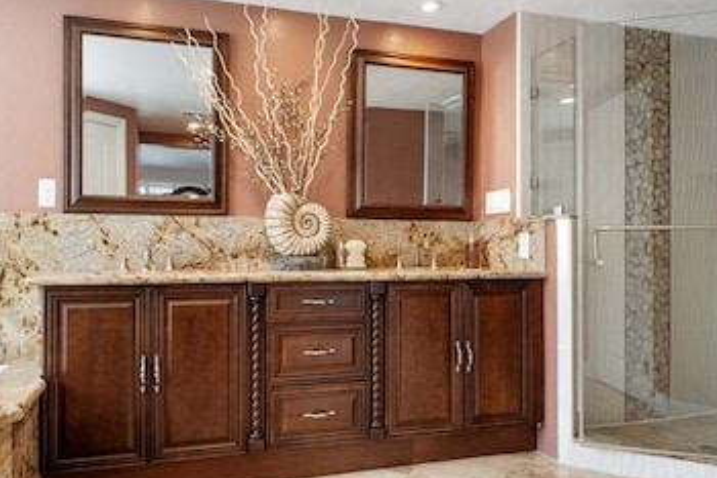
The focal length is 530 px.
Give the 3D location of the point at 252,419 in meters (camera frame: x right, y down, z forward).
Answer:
(-0.47, 0.78, 2.26)

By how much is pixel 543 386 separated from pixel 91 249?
2.34m

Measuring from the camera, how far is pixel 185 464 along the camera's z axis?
85.8 inches

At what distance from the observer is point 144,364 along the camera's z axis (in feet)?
6.83

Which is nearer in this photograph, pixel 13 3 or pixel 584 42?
pixel 13 3

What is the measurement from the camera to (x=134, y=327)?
207 cm

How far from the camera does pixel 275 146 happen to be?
276cm

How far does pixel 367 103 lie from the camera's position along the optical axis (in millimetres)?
2940

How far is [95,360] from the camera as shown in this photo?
201 cm

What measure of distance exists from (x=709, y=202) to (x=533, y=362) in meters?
1.25

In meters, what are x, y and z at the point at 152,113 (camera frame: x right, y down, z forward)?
(-1.04, -0.62, 2.55)

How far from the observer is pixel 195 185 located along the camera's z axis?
2.61 metres

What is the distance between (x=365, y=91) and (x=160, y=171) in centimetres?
119

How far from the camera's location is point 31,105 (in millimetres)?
2343

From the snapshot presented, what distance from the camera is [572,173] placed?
2.90 metres

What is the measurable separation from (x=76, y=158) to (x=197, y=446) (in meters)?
1.42

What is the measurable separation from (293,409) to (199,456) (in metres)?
0.44

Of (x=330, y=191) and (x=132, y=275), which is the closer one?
(x=132, y=275)

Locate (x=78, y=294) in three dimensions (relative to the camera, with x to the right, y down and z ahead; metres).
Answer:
(-1.11, 0.22, 1.99)

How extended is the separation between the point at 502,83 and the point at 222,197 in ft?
5.49
